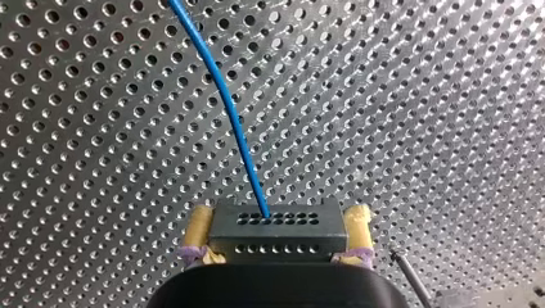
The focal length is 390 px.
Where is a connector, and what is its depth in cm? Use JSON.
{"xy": [276, 238], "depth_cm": 11.4}
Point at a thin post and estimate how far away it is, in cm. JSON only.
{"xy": [409, 280], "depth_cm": 42.1}
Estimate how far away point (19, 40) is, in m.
0.281
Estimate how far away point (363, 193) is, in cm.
39.8
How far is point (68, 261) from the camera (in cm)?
38.2
